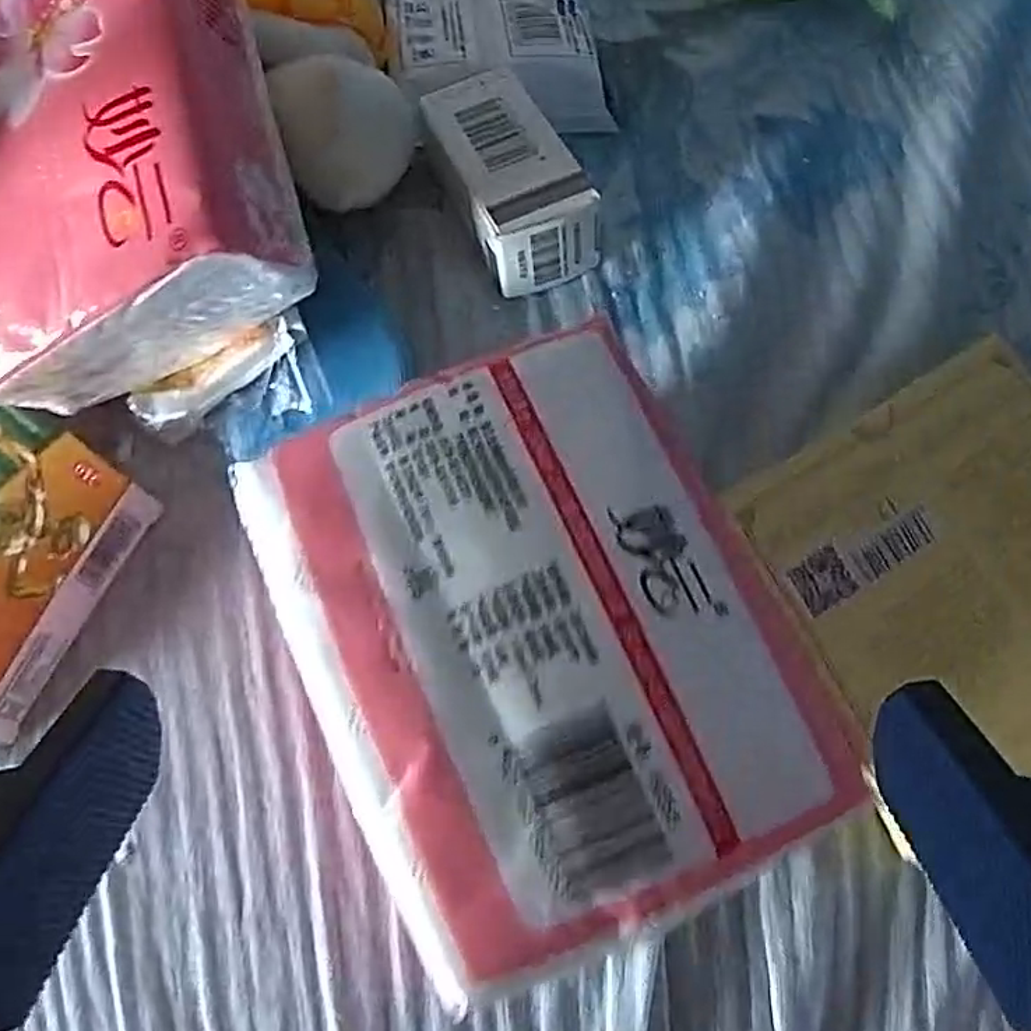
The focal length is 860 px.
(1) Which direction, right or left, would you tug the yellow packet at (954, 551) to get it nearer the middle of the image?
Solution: left
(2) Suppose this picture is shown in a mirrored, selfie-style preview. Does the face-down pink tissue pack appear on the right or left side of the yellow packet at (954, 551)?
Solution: right
